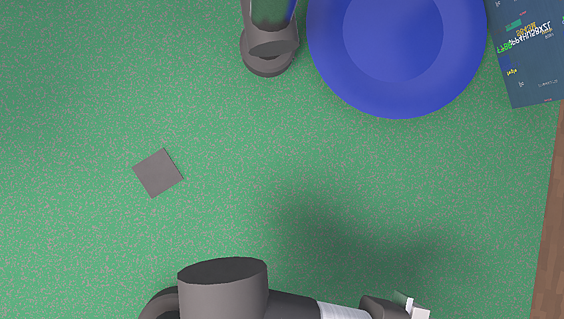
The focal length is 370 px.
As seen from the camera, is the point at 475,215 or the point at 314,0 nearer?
the point at 314,0

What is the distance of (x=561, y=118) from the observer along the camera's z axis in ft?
4.800

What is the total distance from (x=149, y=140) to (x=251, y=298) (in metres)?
0.287

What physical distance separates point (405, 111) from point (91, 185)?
41.5 cm

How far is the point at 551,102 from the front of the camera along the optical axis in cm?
50.8

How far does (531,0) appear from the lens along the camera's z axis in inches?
16.56

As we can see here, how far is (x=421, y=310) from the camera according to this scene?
1.051 feet

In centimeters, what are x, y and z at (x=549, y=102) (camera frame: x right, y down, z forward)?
(37.0, -7.9, 50.8)

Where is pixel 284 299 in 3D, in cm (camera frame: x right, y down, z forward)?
(0.2, 11.1, 29.1)

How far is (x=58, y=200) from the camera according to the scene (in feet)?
1.535

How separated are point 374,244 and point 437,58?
0.264 m

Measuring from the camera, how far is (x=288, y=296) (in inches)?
11.70

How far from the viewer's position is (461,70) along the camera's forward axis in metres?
0.484

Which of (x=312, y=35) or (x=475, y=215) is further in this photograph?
(x=475, y=215)

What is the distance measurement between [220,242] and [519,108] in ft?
1.461

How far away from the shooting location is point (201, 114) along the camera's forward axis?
47.8cm
